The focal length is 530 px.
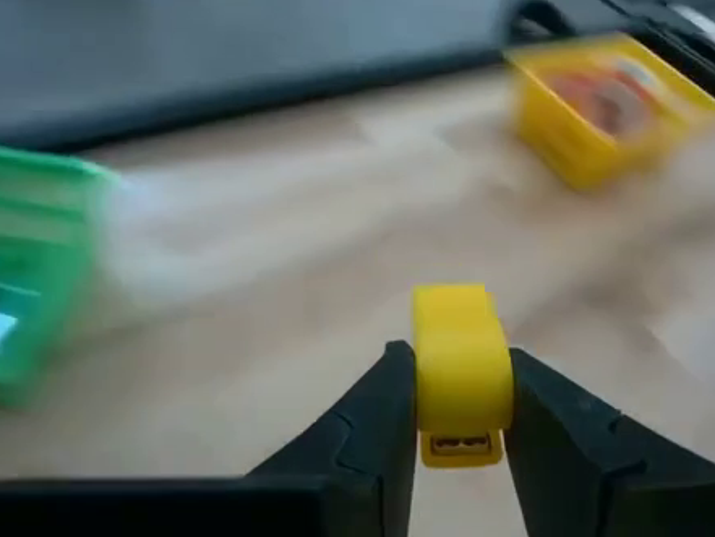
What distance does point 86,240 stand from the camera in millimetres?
292

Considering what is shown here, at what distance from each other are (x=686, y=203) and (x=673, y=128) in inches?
2.51

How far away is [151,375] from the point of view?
0.296m

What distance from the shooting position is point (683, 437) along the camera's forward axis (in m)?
0.280

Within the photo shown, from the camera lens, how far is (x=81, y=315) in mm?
313

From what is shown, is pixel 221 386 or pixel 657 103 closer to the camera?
pixel 221 386

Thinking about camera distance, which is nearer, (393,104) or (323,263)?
(323,263)

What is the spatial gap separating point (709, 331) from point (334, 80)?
0.362 metres

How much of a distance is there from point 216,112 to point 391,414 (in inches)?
15.94

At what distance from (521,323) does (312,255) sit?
0.147m

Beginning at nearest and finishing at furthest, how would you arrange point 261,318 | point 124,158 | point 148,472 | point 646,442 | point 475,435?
1. point 646,442
2. point 475,435
3. point 148,472
4. point 261,318
5. point 124,158

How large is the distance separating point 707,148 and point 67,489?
0.583 metres

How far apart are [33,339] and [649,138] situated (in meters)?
0.425

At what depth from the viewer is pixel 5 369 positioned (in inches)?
9.53

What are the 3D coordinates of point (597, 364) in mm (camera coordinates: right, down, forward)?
(147, 59, 307)

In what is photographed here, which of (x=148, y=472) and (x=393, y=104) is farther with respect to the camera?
(x=393, y=104)

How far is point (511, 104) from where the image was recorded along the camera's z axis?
0.476 metres

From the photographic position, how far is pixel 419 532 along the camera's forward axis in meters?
0.262

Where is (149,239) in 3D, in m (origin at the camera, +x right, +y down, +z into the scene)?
(-0.133, -0.019, 0.355)

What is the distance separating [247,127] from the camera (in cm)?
43.9

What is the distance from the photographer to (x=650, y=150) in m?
0.414

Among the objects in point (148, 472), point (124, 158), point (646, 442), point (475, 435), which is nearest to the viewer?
point (646, 442)

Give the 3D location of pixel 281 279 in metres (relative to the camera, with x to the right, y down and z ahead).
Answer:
(-0.048, 0.008, 0.349)
